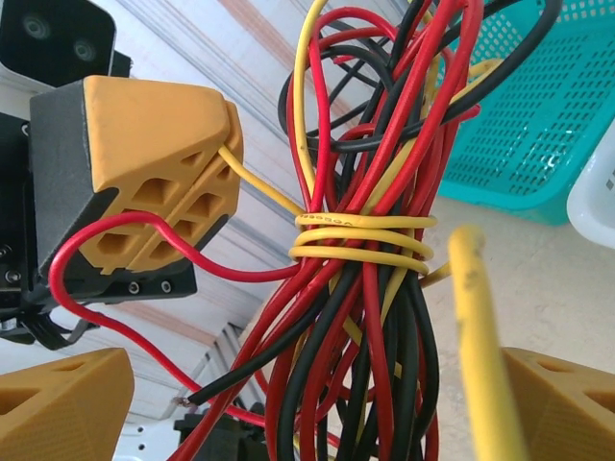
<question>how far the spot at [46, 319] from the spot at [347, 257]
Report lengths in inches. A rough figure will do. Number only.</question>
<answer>6</answer>
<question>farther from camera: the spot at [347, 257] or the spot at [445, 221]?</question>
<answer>spot at [445, 221]</answer>
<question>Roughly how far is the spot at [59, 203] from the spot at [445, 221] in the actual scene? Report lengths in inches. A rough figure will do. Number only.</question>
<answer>19</answer>
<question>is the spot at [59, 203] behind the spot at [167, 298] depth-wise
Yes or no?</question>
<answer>No.</answer>
